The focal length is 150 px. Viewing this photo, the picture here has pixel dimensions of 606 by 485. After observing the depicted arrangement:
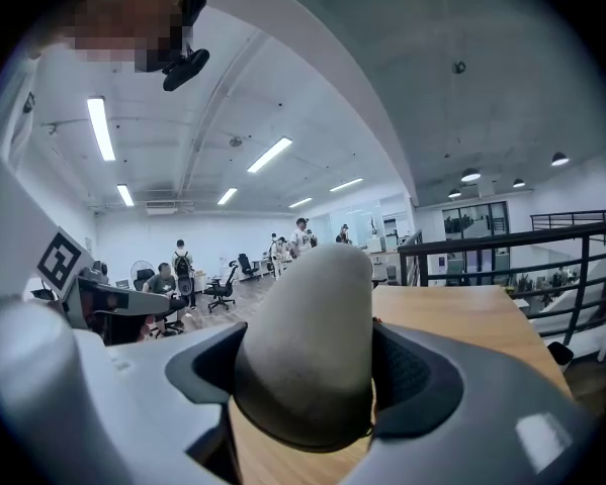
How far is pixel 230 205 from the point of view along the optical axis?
5.170m

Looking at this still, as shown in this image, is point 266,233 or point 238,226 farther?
point 266,233

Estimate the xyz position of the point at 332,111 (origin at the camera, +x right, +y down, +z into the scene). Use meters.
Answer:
(0.567, -2.630, 2.476)

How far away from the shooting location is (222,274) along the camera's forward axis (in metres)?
5.089

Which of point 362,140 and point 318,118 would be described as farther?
point 362,140

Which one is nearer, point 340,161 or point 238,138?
point 238,138

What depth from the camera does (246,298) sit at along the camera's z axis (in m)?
3.581

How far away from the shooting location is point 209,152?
2908mm

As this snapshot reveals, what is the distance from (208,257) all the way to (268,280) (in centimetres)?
229.2

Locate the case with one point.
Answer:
[313,324]

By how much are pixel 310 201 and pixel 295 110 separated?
400.6cm

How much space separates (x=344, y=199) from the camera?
5561 mm

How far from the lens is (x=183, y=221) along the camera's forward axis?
4437 mm

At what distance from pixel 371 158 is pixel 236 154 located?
4066 millimetres

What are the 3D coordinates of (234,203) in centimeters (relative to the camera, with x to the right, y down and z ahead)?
(-253.4, -144.0, 527.4)

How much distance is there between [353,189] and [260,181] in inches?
131.88

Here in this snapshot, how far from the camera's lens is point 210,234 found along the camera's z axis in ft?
16.485

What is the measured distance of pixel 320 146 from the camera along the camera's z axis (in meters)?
3.600
